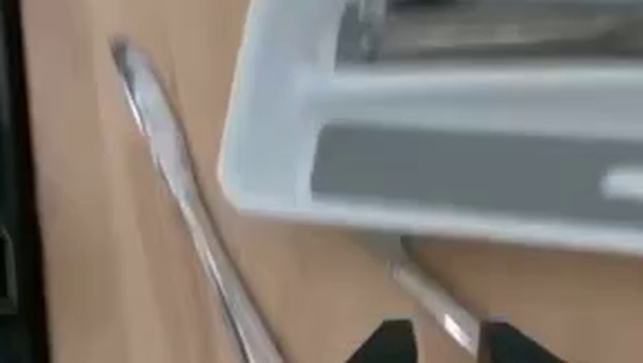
real distance the stray knife seen at (201, 250) to point (85, 295) (centimeters): 7.1
measured depth of the stray knife seen at (201, 250) (centimeters): 33.6
point (368, 154) depth from viewpoint (centimeters): 31.3
point (58, 326) depth (from camera) (centimeters): 36.4
point (94, 25) distance from point (368, 154) (centimeters): 18.5
farther from lens, point (47, 123) or point (261, 254): point (47, 123)
